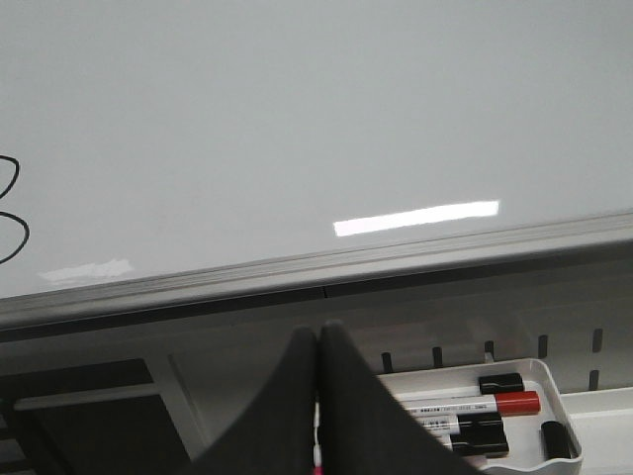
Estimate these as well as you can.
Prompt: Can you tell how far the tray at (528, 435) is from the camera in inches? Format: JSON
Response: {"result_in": 13.7}

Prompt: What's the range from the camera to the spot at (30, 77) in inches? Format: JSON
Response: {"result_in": 13.4}

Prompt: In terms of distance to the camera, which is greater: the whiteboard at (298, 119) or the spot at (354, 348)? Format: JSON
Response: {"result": "whiteboard at (298, 119)"}

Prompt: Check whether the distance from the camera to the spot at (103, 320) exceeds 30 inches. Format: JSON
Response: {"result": false}

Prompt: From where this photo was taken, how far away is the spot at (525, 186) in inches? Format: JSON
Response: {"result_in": 11.5}

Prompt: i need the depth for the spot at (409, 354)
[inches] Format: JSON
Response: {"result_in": 15.2}

